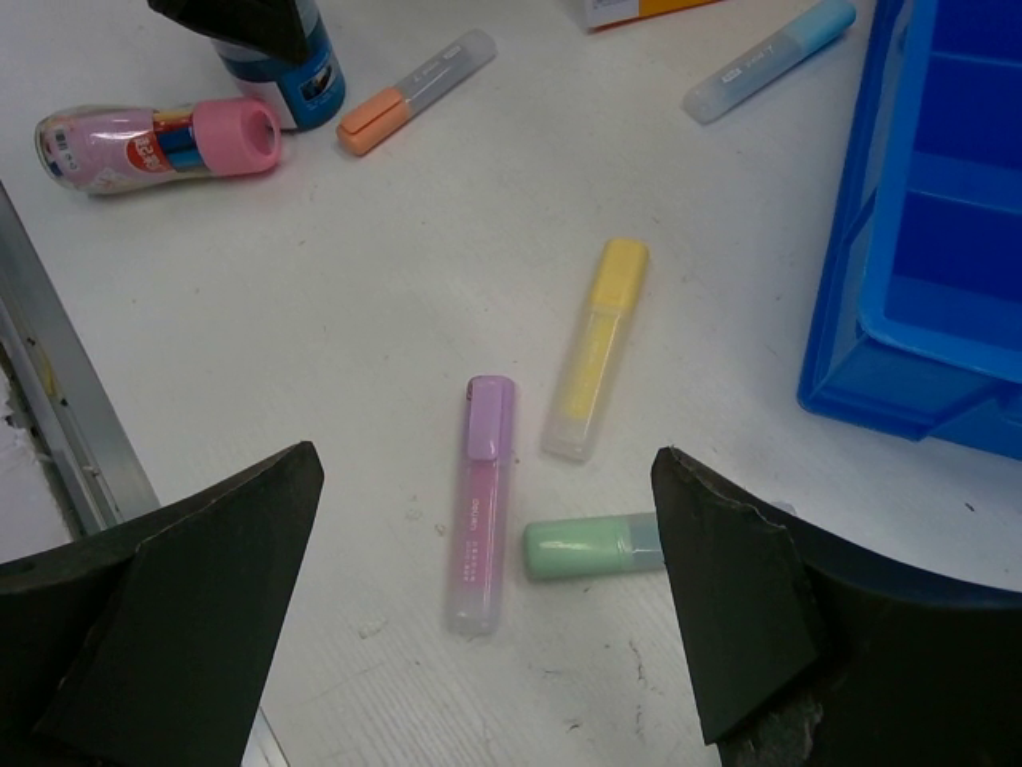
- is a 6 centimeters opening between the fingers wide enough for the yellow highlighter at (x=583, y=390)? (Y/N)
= Y
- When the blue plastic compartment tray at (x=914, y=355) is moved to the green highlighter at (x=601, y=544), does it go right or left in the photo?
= left
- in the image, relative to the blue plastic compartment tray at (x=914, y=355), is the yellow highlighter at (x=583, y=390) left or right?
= left
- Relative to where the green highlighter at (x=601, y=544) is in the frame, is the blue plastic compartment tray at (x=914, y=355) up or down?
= up
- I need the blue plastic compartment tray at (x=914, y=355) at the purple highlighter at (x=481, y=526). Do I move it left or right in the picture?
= left
